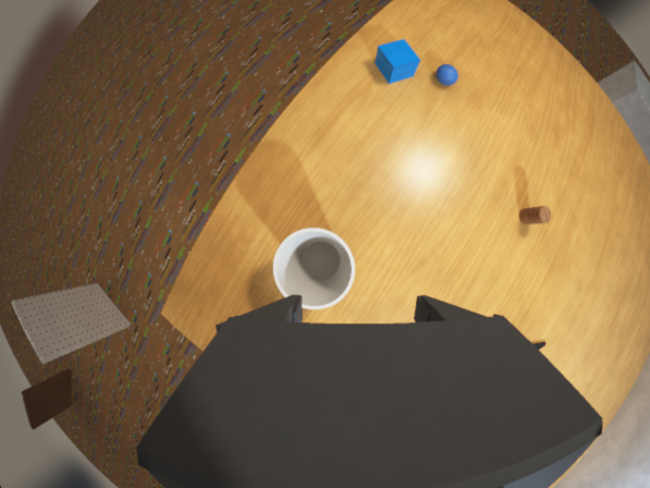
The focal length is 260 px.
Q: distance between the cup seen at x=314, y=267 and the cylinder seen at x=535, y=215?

29.8 centimeters

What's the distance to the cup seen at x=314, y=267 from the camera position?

31.4 centimeters

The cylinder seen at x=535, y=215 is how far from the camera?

25.8 centimeters

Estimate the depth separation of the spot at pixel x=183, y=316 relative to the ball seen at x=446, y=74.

6.7 centimeters

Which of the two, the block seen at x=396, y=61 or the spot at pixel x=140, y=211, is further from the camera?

the spot at pixel x=140, y=211

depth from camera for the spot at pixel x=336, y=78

30.8 centimeters

